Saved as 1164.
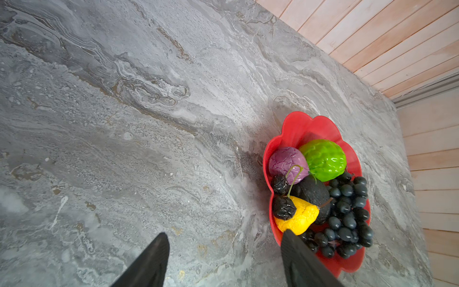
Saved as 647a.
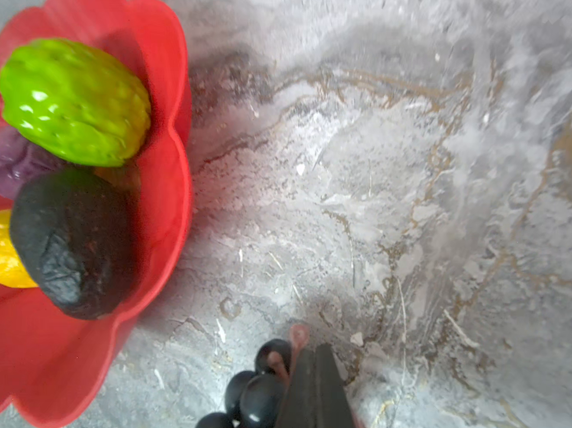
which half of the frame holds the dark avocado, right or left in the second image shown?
left
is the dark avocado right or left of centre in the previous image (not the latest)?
right
